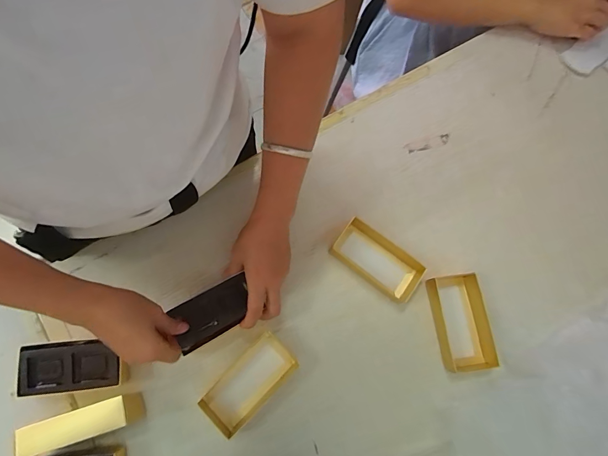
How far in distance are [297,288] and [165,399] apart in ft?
0.696

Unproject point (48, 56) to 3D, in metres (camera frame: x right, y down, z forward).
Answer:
(-0.139, -0.093, 0.184)

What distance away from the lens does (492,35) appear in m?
0.634

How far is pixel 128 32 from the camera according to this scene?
19.5 centimetres

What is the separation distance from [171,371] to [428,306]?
0.340 m

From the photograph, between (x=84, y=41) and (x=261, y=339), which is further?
(x=261, y=339)

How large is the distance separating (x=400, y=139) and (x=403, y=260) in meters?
0.187

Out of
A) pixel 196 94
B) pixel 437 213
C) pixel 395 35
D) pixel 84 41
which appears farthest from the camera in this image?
pixel 395 35

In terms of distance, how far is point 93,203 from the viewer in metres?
0.275

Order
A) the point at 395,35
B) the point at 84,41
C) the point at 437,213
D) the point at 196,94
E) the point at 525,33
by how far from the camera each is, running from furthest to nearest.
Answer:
the point at 395,35 > the point at 525,33 > the point at 437,213 > the point at 196,94 > the point at 84,41

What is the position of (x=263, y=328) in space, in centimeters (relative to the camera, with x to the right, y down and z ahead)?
(-5.3, 12.6, 44.8)

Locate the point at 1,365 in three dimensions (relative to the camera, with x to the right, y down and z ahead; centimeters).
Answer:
(-37.1, 16.9, 41.2)

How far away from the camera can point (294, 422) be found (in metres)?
0.436

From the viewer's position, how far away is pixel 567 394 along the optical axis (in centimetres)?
42.2

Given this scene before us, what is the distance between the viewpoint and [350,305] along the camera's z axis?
0.484 m

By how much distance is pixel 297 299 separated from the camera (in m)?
0.475

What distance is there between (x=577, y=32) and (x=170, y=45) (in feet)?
2.226

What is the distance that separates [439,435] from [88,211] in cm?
45.2

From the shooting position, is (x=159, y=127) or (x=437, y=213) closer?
(x=159, y=127)

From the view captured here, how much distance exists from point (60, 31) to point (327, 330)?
16.09 inches

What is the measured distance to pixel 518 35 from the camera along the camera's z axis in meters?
0.622

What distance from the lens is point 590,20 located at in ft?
1.984

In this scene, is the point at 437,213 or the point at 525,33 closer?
the point at 437,213
